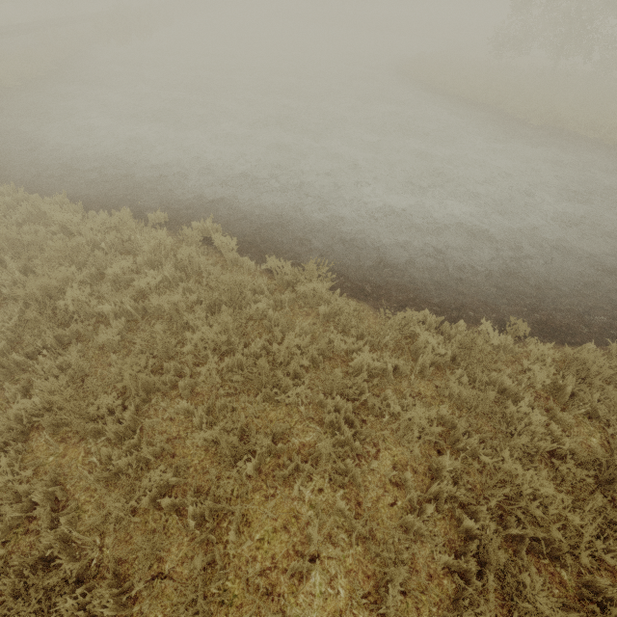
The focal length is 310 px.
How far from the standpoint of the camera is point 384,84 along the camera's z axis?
62.9 ft

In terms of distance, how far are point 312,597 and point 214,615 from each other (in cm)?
90

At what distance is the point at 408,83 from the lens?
1961 cm

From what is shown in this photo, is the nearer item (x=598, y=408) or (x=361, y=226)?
(x=598, y=408)

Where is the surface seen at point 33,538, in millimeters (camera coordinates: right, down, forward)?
(-2748, 2296, 3080)

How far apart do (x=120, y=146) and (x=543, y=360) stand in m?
12.9

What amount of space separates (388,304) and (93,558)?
5109mm

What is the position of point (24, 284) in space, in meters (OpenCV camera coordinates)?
(-4.71, -0.39, 5.11)

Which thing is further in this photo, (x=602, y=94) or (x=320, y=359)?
(x=602, y=94)

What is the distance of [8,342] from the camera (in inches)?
178

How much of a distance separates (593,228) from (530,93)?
1532cm

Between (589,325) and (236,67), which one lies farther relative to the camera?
(236,67)

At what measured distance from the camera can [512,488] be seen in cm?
324

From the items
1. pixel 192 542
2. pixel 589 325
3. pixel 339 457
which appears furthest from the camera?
pixel 589 325

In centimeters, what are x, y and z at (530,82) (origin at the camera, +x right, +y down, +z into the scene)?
(1421, -1446, 1973)

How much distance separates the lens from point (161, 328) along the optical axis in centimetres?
424

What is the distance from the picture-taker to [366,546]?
3.18 m

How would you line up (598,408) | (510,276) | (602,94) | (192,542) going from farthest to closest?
(602,94), (510,276), (598,408), (192,542)

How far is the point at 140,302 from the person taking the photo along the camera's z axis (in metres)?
4.93

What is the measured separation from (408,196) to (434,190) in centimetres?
102

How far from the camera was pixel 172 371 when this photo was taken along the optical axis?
424 centimetres

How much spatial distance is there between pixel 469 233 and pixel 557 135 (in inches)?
429

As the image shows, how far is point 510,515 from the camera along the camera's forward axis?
11.3 ft
